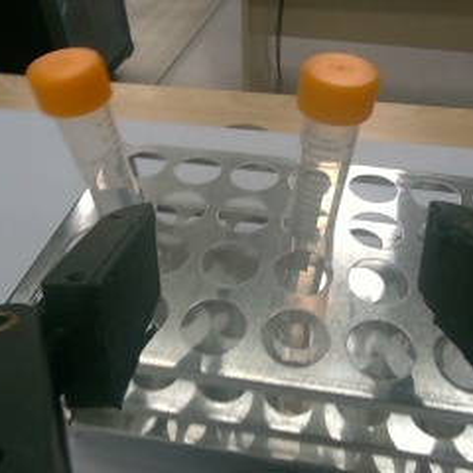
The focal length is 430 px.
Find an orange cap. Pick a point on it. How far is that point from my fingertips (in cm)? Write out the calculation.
Where the fingertips would meet: at (293, 261), depth ≈ 11.2 cm
Orange cap: at (339, 77), depth ≈ 10.9 cm
Forward = object depth − fingertip depth = 10.9 − 11.2 = -0.3 cm
Right of the fingertips ≈ 1.2 cm
Down from the fingertips ≈ -4.7 cm
Total distance = √(forward² + right² + down²) = √((-0.3)² + 1.2² + (-4.7)²) = 4.9 cm
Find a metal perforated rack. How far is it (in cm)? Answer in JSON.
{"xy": [314, 373], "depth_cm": 9.8}
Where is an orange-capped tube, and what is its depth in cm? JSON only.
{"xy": [67, 73], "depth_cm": 11.6}
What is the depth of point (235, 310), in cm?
11.3
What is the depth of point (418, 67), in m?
2.032
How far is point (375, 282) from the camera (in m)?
0.125
